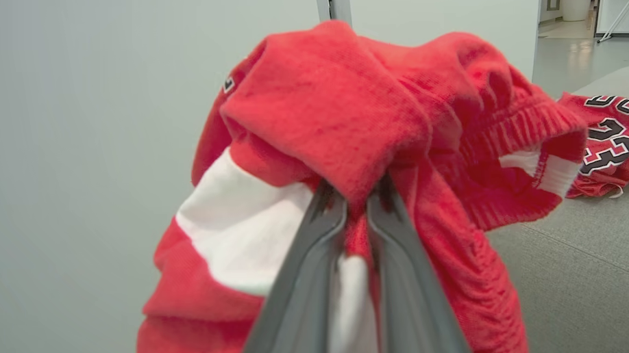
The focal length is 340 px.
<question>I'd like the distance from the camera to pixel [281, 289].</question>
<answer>Around 6.6 centimetres.</answer>
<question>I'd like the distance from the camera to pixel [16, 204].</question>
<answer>Around 51.6 centimetres.</answer>
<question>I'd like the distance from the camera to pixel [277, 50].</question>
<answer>Around 9.8 centimetres.</answer>
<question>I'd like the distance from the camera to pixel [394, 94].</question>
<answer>Around 8.1 centimetres.</answer>
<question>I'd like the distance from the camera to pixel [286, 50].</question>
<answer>Around 9.6 centimetres.</answer>
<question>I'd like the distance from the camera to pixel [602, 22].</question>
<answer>Around 292.3 centimetres.</answer>
